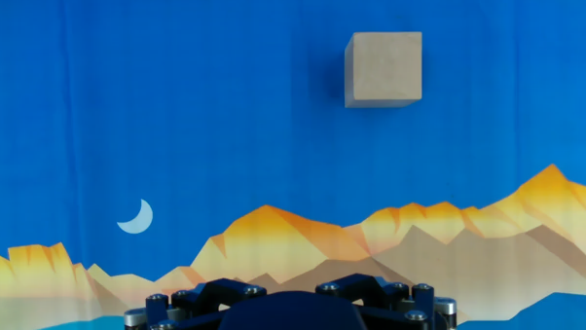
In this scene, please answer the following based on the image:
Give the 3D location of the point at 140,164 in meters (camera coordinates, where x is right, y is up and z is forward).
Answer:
(-0.155, 0.001, 0.448)

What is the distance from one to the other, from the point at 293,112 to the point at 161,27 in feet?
0.518

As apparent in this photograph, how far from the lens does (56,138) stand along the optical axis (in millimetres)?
446

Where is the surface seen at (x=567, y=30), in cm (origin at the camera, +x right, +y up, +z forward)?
(27.9, 13.7, 44.9)

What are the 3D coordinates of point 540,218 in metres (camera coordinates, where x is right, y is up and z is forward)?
(0.254, -0.055, 0.451)

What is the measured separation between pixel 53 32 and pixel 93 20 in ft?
0.141

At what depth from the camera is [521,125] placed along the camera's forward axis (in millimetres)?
450

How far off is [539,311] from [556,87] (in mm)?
231

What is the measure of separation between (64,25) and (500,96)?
44.6 centimetres

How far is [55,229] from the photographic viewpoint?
17.62 inches

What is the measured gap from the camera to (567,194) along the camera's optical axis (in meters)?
0.451

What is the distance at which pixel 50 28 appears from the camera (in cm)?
44.5

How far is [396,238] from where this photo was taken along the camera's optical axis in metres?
0.451

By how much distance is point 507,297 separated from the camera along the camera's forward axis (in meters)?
0.452

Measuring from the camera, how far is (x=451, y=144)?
1.475 ft

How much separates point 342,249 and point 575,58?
30.8 cm

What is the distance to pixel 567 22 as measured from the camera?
17.66 inches

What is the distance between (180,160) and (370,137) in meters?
0.195
